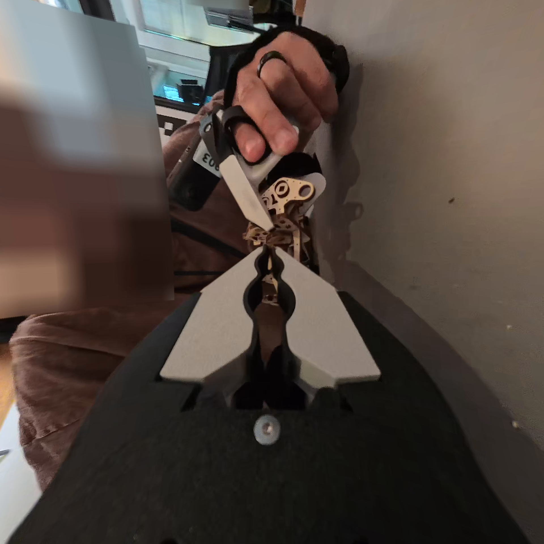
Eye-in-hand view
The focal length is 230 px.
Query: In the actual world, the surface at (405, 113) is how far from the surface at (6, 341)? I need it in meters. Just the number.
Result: 3.169
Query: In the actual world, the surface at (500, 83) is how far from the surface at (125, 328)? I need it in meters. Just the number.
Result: 0.412
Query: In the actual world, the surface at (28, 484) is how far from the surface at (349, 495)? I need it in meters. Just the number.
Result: 3.800
